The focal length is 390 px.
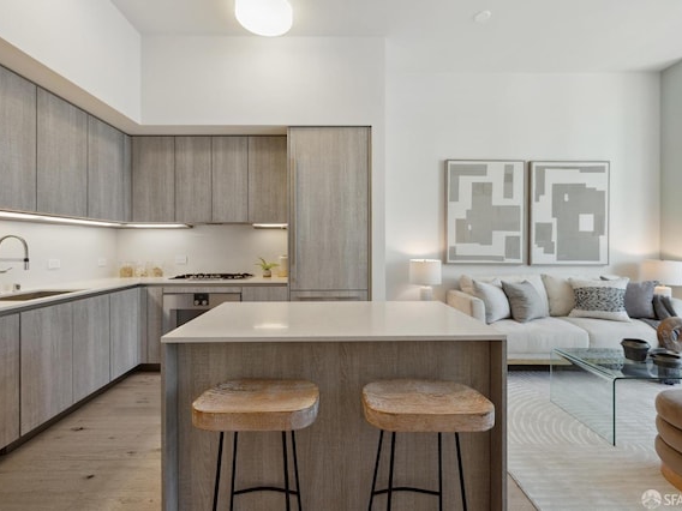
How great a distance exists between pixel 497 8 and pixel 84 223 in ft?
13.2

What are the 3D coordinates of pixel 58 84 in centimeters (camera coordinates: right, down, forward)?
(-194, -117, 267)

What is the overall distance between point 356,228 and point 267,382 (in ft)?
7.06

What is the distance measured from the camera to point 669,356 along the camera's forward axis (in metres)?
2.44

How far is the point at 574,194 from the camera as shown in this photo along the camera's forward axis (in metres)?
4.41

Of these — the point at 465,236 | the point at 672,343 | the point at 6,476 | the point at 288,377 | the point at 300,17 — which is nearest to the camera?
the point at 288,377

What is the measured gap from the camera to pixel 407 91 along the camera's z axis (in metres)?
4.41

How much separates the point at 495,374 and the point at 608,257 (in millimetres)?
3719

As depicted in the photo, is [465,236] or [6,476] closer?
[6,476]

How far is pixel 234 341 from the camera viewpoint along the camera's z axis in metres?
1.42

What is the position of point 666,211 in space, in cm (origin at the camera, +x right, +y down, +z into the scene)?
(362, -49, 438)

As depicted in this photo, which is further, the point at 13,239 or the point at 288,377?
the point at 13,239

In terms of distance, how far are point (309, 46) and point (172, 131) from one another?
4.93 feet

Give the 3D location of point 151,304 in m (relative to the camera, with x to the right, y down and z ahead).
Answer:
(-1.74, 0.45, 3.60)

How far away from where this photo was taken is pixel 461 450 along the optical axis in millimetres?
1682

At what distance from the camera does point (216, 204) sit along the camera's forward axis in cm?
381

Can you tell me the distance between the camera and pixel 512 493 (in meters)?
1.94

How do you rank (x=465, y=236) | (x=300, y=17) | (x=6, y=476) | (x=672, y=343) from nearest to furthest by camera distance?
(x=6, y=476)
(x=672, y=343)
(x=300, y=17)
(x=465, y=236)

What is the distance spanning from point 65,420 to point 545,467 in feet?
10.2

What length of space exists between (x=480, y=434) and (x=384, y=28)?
10.7 ft

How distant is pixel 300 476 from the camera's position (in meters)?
1.66

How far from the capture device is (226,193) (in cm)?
381

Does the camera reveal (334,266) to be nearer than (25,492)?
No
